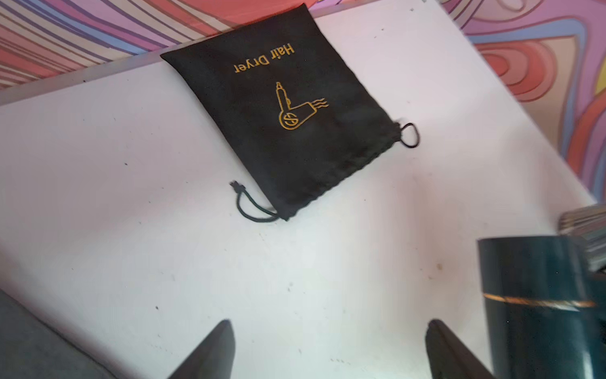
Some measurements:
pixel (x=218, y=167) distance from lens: 32 centimeters
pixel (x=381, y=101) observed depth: 39 centimeters
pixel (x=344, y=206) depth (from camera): 33 centimeters
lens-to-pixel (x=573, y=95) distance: 41 centimeters
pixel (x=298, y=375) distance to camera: 27 centimeters
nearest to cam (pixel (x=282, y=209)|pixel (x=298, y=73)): pixel (x=282, y=209)
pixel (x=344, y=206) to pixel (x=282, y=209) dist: 8 centimeters
